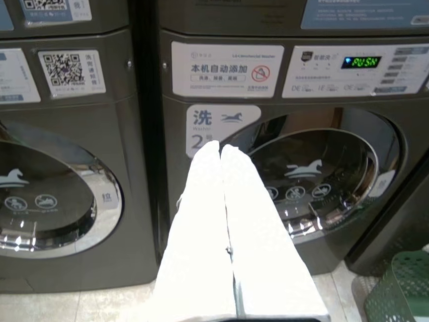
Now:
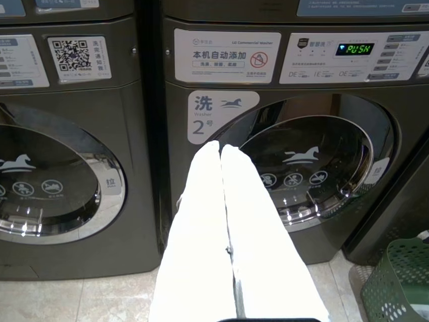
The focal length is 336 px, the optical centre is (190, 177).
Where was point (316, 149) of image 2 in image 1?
[319, 162]
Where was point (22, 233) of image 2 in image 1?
[16, 247]
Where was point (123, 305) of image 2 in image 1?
[121, 318]
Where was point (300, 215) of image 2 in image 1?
[302, 227]
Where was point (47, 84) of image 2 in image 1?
[38, 99]
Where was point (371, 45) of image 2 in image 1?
[379, 58]
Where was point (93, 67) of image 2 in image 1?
[86, 81]
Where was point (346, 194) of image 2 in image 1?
[349, 207]
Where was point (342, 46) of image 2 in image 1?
[348, 59]
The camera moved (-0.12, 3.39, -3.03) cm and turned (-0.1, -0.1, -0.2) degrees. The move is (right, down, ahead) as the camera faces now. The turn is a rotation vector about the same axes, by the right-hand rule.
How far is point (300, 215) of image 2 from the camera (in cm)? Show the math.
Match in image 1: (302, 227)
Lens distortion: small
Corrected for the turn = (302, 227) rotated by (0.1, 0.1, 0.2) degrees = (302, 227)
Parallax in y = 227 - 215 = 12 px
Pixels from centre = 227 - 177 = 50 px
Depth = (focal length * move down - pixels from centre * move ahead) / parallax = (336 * 3.39 - 50 * (-3.03)) / 12 = (1139.04 - (-151.5)) / 12 = 1290.54 / 12 = 107.5 cm
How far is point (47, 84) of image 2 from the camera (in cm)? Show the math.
Match in image 1: (38, 99)
Lens distortion: small
Corrected for the turn = (38, 99) rotated by (0.1, 0.1, 0.2) degrees = (39, 98)
Parallax in y = 98 - 84 = 14 px
Pixels from centre = 98 - 177 = -79 px
Depth = (focal length * move down - pixels from centre * move ahead) / parallax = (336 * 3.39 - (-79) * (-3.03)) / 14 = (1139.04 - 239.37) / 14 = 899.67 / 14 = 64.3 cm
